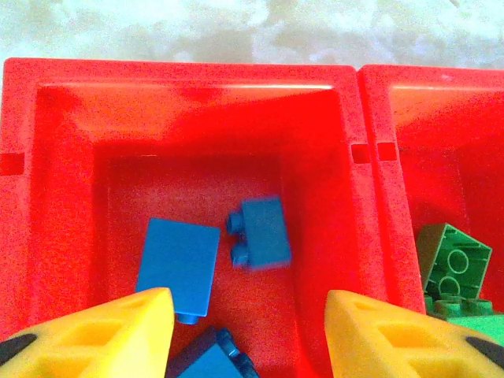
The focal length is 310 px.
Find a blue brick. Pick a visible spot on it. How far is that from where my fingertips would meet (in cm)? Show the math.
Where the fingertips would meet: at (249, 304), depth: about 9.4 cm
Blue brick: at (179, 257), depth: about 13.6 cm
Ahead = object depth - fingertip depth = 13.6 - 9.4 = 4.2 cm
Right of the fingertips: about -3.1 cm
Down from the fingertips: about -0.5 cm
Straight-line distance = sqrt(ahead^2 + right^2 + down^2) = sqrt(4.2^2 + (-3.1)^2 + (-0.5)^2) = 5.2 cm
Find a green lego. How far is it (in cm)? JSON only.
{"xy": [453, 260], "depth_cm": 17.4}
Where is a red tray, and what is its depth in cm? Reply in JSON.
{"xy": [113, 145], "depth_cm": 14.9}
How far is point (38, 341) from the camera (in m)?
0.06
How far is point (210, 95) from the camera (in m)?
0.11
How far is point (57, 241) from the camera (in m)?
0.11
